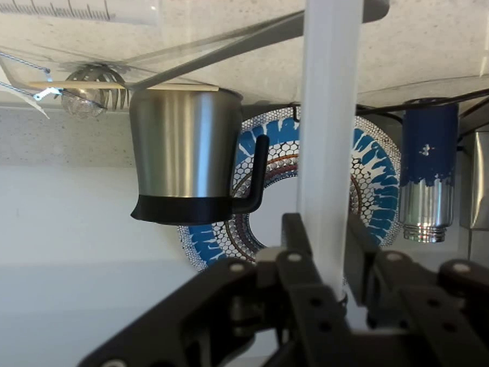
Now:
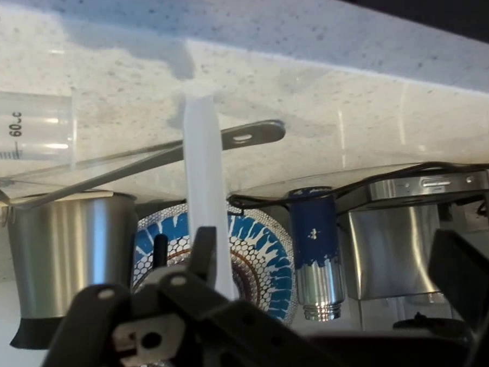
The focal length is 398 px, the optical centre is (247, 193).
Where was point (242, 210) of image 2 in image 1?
hidden
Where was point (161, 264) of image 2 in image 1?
[261, 166]
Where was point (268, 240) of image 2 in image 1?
[375, 156]
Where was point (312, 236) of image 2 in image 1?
[424, 152]
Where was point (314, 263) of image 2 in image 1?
[422, 182]
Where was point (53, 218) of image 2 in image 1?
[166, 107]
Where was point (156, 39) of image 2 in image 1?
out of view
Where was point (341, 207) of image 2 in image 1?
[469, 125]
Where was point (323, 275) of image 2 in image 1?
[431, 195]
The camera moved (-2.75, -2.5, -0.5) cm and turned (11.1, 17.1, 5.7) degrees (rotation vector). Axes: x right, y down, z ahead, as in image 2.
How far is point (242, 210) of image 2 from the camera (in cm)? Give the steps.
In image 1: hidden, so can't triangulate
Depth by eye ≈ 64.0 cm
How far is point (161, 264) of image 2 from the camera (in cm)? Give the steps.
In image 1: (261, 166)
Lens distortion: small
Corrected for the turn = (261, 166) rotated by (-11.1, -17.1, -5.7) degrees = (140, 249)
Disparity in x = 140 - 161 = -21 px
Pixels from centre = 140 - 247 = -107 px
Depth = (focal length × move right - pixels from centre × move ahead) / disparity = (398 × (-2.75) - (-107) × (-0.5)) / (-21) = (-1094.5 - 53.5) / (-21) = -1148 / (-21) = 54.7 cm
